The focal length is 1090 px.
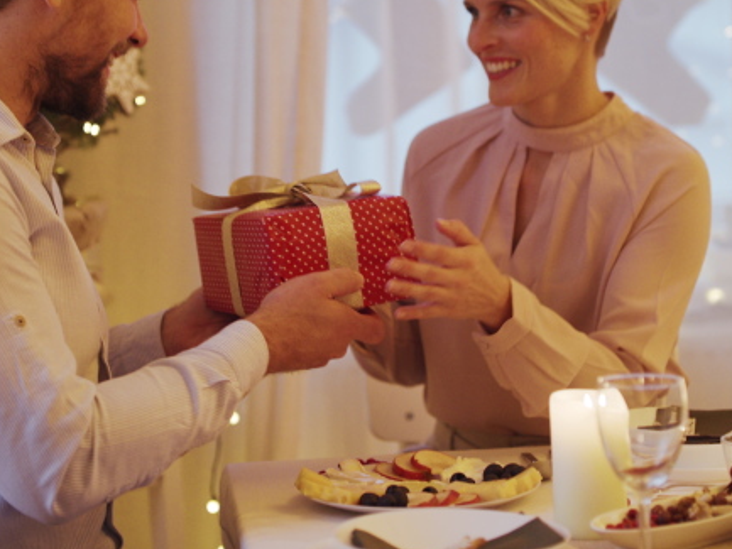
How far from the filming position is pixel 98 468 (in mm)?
1201

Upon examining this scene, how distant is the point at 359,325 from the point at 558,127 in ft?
2.41

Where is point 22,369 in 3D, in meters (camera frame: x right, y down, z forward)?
(-0.36, 0.10, 1.14)

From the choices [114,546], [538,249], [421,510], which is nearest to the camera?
[421,510]

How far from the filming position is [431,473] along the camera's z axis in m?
1.43

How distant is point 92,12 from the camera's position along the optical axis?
57.8 inches

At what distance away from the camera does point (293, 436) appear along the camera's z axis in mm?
2840

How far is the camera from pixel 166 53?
2.88 m

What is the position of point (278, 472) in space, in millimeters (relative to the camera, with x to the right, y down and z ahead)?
(-126, 284, 1560)

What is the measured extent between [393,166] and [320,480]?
1670mm

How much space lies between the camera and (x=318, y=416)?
2.97 metres

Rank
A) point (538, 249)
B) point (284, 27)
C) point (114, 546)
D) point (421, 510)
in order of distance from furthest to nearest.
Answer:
point (284, 27) > point (538, 249) > point (114, 546) > point (421, 510)

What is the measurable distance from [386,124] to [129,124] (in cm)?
69

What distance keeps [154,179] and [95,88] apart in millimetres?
1365

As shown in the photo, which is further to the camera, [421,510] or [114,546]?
[114,546]

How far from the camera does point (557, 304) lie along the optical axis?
2.00 meters

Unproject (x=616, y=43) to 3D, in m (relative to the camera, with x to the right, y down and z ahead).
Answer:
(0.69, -0.64, 3.06)

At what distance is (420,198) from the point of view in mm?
2217

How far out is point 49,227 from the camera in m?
1.34

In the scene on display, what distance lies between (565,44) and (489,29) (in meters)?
0.14

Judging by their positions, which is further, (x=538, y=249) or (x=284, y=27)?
(x=284, y=27)

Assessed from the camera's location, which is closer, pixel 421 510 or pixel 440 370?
pixel 421 510

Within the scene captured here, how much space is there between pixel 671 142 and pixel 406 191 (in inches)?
21.0
